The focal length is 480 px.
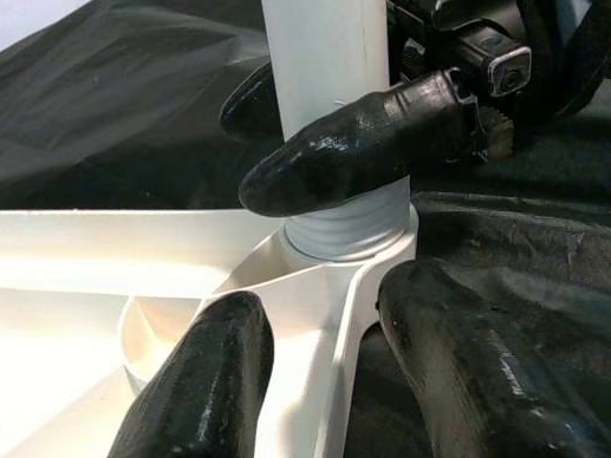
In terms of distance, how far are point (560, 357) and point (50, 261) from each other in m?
0.214

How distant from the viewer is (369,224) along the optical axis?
0.157m

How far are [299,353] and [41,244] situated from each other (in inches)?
5.48

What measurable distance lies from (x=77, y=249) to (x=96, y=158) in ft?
0.303

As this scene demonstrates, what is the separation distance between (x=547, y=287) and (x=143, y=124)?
0.819 feet

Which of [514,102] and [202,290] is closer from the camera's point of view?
[514,102]

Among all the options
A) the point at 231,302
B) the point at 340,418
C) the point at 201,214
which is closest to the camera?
the point at 231,302

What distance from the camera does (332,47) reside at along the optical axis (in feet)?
0.442

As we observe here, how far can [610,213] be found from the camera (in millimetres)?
196

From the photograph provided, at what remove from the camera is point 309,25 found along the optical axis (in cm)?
13.3

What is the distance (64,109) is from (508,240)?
12.93 inches

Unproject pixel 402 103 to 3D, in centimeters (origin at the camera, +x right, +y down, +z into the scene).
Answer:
(2.6, -3.5, 13.4)

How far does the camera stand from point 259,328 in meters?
0.089

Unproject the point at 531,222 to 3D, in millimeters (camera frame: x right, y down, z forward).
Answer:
(93, -3, 202)

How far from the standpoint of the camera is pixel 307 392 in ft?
0.490

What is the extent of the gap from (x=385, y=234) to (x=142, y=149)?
0.183 meters

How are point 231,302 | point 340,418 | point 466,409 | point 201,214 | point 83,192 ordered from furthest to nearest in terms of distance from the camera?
point 83,192, point 201,214, point 340,418, point 231,302, point 466,409

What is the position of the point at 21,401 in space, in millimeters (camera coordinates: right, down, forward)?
(-112, 68, 182)

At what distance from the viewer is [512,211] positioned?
0.208 metres

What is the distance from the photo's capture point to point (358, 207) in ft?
0.501

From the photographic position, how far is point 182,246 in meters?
0.202

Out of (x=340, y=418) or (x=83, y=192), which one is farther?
(x=83, y=192)

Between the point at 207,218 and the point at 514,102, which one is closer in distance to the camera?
the point at 514,102
